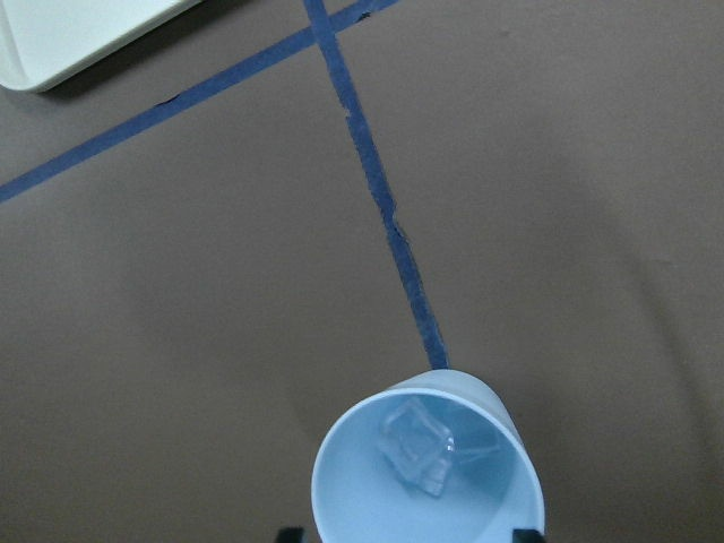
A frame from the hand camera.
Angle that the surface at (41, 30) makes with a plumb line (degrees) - 88 degrees
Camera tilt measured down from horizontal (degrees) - 75 degrees
